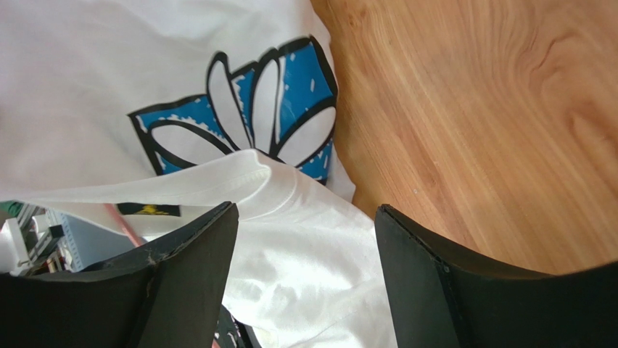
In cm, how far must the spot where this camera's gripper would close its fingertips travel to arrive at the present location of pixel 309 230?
11.0

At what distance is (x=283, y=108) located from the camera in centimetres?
24.0

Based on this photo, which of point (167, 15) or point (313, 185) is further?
point (167, 15)

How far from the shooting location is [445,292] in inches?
2.80

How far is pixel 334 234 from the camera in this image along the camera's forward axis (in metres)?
0.25

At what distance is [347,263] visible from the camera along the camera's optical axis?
0.827 ft

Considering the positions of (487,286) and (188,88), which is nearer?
(487,286)

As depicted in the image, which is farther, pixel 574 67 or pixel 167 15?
pixel 167 15

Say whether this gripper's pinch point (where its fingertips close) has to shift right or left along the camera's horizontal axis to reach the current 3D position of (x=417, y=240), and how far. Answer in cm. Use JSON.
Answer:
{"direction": "right", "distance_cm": 3.5}

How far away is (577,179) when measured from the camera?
186mm

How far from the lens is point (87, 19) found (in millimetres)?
243

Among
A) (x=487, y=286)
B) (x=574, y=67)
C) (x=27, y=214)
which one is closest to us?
(x=487, y=286)

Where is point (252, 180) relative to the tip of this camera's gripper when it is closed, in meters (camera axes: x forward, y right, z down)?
(0.052, -0.033, -0.012)

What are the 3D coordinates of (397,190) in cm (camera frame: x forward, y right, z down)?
(25.2, 7.4, 1.5)

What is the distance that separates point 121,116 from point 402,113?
23.1 cm

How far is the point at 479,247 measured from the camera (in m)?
0.22

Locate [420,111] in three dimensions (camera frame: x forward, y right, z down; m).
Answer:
(0.232, 0.086, -0.045)

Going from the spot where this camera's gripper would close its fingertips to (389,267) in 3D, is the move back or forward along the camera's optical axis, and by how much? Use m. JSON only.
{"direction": "back", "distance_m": 0.030}

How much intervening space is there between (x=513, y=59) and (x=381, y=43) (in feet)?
0.30

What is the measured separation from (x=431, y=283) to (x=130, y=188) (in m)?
0.17

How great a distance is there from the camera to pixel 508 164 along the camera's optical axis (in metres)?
0.20

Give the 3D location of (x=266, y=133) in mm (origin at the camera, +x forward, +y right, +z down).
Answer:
(251, -31, -31)

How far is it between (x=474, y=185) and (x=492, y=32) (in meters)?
0.10

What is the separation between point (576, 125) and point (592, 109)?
1.0 cm

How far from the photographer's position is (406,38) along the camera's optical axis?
230 mm

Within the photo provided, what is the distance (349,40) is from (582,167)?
0.593 ft

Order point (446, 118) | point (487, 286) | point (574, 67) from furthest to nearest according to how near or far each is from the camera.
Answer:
point (446, 118) → point (574, 67) → point (487, 286)
